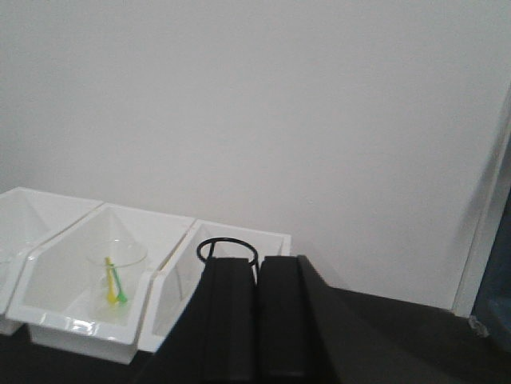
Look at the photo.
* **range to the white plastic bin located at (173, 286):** 19.9 inches
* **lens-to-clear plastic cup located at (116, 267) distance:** 19.8 inches
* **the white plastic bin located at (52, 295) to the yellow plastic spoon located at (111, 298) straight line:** 2.9 inches
